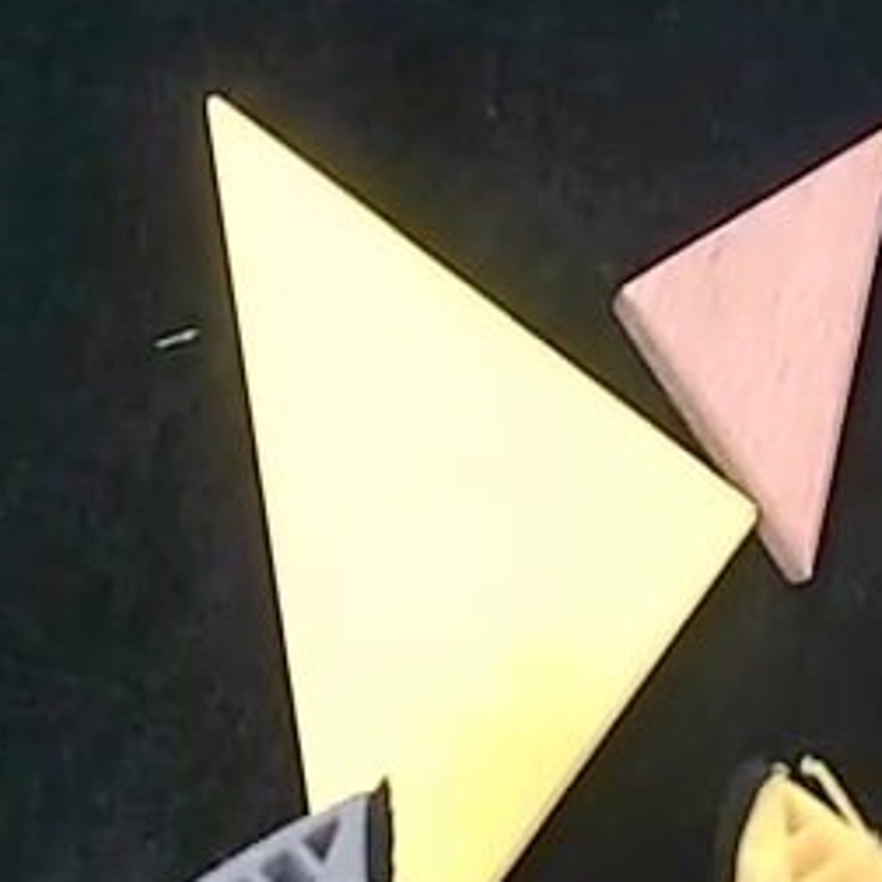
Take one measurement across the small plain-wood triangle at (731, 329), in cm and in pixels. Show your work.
True size ≈ 2.6 cm
Edges: (614, 306), (854, 354)
Size in pixels = sqrt((854 - 614)^2 + (354 - 306)^2) = 245 px
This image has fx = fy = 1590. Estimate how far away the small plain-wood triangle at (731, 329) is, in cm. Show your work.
Depth = focal length * true size / size in pixels = 1590 * 2.6 / 245 = 16.9 cm
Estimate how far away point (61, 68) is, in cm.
16.1
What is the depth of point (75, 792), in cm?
15.4
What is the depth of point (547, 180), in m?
0.165
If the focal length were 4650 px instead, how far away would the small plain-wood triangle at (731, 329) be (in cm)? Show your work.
Depth = focal length * true size / size in pixels = 4650 * 2.6 / 245 = 49.3 cm
